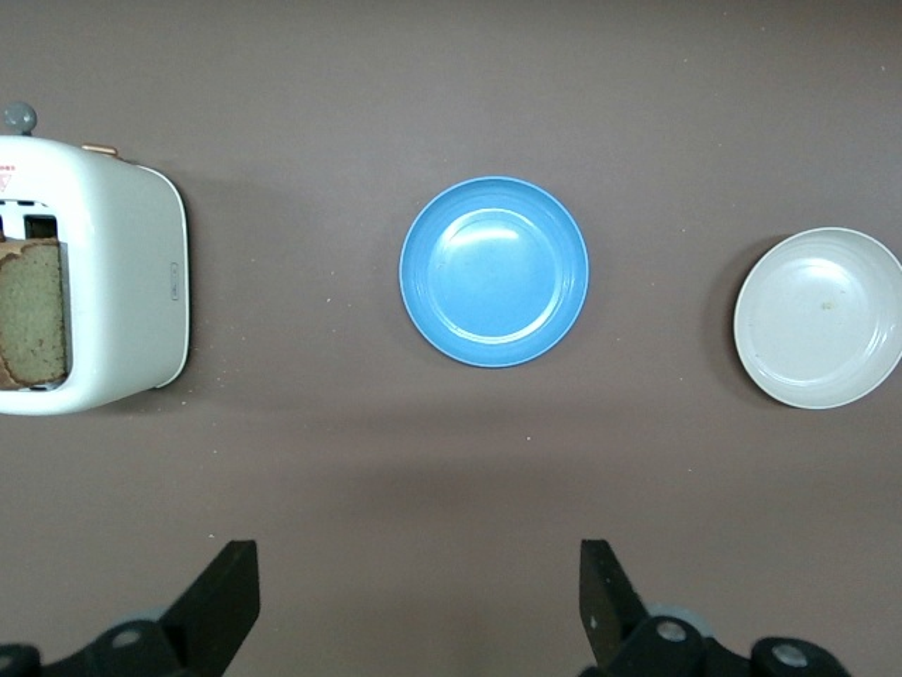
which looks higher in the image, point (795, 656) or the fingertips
The fingertips.
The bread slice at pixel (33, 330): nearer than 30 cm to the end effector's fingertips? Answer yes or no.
No.
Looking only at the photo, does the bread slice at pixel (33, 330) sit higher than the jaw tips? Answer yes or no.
Yes.
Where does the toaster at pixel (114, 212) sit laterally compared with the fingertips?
27.5 cm to the left.
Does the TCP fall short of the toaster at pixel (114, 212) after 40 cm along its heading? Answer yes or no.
No.
